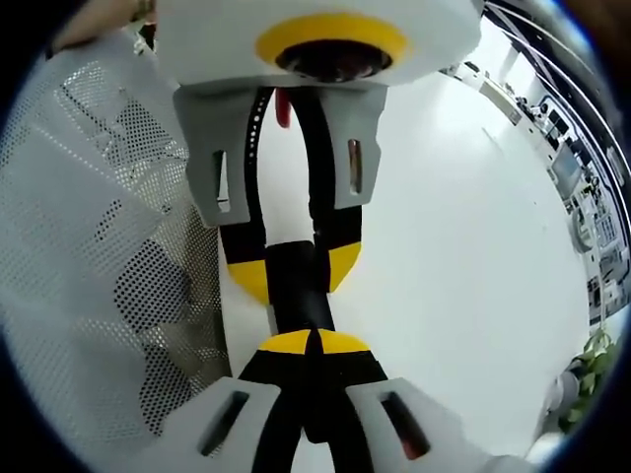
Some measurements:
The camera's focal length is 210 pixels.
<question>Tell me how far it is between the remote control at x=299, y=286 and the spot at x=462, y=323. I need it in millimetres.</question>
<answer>around 157 mm</answer>
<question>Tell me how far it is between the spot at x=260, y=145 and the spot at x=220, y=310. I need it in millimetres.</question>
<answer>around 169 mm</answer>
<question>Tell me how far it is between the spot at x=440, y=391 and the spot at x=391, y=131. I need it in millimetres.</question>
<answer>around 309 mm</answer>
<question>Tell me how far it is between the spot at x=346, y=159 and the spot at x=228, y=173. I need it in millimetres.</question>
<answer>around 51 mm</answer>
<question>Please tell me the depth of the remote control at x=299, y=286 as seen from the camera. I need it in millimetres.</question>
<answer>around 137 mm</answer>
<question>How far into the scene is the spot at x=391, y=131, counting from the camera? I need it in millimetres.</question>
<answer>around 246 mm</answer>
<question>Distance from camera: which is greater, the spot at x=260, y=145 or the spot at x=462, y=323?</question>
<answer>the spot at x=260, y=145</answer>
